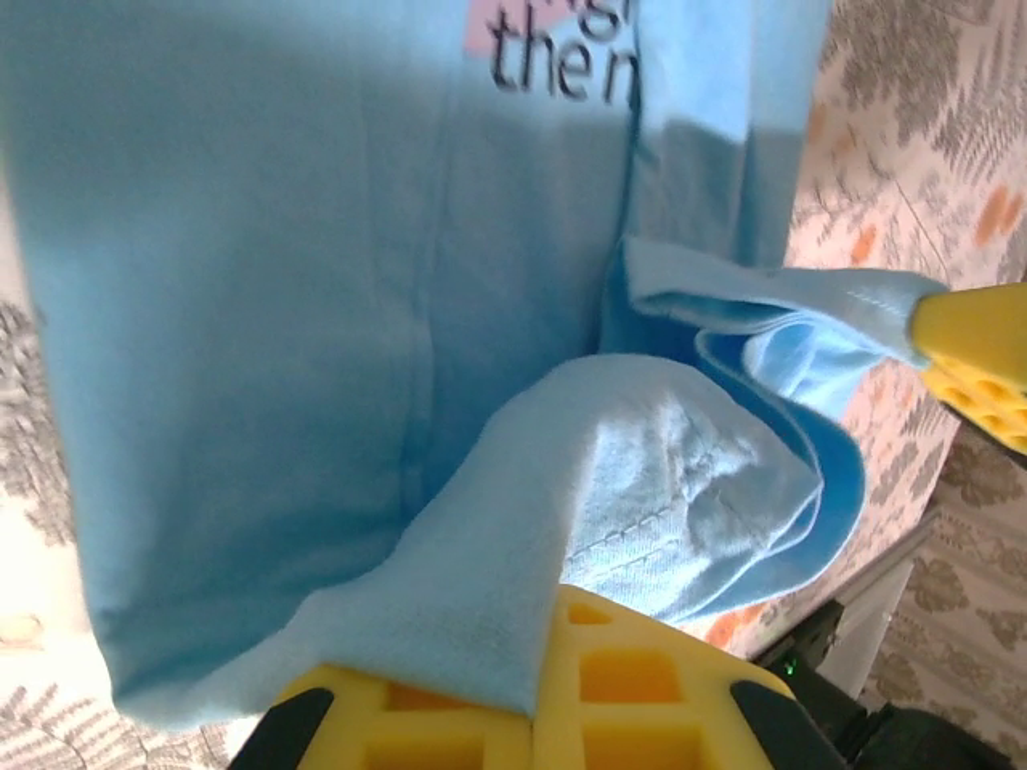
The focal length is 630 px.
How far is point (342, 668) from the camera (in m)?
0.067
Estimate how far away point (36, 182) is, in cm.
10.7
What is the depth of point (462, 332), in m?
0.173
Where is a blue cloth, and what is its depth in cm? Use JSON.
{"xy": [337, 247], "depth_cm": 14.3}
